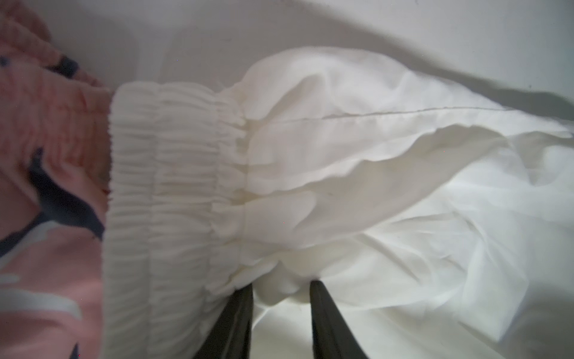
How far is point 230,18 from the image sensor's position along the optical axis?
0.322 feet

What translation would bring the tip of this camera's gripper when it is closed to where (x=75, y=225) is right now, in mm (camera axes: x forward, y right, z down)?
(-23, -76, -34)

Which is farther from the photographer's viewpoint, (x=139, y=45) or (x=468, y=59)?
(x=468, y=59)

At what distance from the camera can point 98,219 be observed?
0.074 metres

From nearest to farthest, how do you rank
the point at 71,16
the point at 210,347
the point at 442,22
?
the point at 210,347, the point at 71,16, the point at 442,22

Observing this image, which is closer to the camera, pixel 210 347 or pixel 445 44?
pixel 210 347

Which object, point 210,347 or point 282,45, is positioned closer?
point 210,347

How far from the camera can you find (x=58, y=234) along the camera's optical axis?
76mm

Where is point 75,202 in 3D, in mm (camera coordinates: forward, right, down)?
(69, -72, 9)

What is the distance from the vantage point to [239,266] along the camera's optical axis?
8.8cm

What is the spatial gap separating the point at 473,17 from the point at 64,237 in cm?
26.6

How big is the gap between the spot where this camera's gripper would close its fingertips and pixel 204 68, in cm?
10.7

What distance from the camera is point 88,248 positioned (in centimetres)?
8.0

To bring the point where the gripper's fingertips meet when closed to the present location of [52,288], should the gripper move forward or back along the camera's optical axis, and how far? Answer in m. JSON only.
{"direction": "back", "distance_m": 0.018}

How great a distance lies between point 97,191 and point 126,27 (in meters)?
0.067

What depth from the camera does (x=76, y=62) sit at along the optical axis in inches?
2.96

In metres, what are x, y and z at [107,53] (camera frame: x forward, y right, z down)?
(0.086, -0.075, -0.049)

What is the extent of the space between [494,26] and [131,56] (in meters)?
0.244

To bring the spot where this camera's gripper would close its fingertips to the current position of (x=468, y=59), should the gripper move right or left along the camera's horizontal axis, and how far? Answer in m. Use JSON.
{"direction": "right", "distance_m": 0.136}

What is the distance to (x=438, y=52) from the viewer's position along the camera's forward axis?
0.456 feet

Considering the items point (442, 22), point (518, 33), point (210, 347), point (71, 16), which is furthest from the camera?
point (518, 33)

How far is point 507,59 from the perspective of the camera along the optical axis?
16.2 cm

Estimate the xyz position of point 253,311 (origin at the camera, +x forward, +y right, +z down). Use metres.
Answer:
(0.096, -0.015, 0.060)

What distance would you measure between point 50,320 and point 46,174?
6.0 cm

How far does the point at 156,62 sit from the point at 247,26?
46 millimetres

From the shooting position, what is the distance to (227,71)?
10.1 centimetres

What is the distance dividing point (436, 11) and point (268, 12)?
0.385ft
